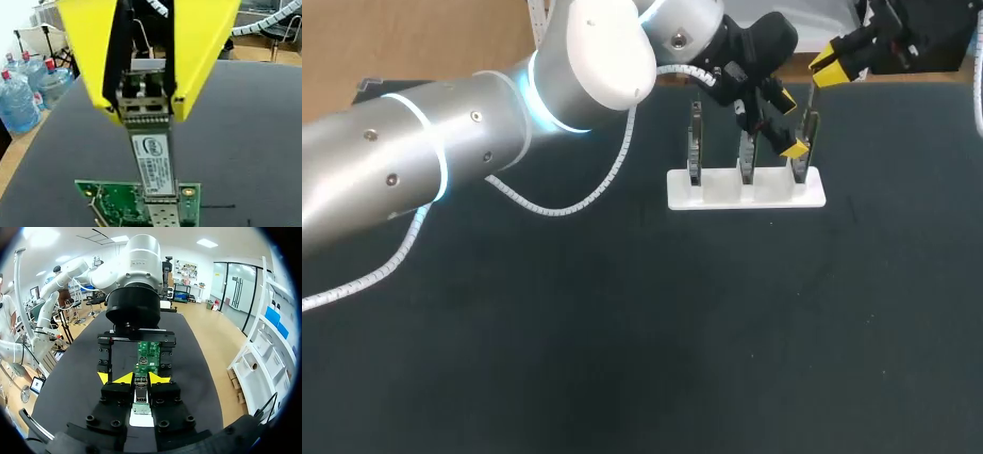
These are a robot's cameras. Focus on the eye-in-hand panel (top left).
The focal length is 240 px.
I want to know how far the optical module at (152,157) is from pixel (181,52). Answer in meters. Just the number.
0.040
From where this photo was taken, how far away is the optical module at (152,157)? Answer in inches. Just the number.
3.3
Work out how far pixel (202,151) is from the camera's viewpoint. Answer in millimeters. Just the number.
318
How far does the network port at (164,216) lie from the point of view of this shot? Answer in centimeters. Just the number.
11.8
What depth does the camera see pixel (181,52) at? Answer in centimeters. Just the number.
6.3
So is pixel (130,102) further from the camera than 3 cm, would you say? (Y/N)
Y
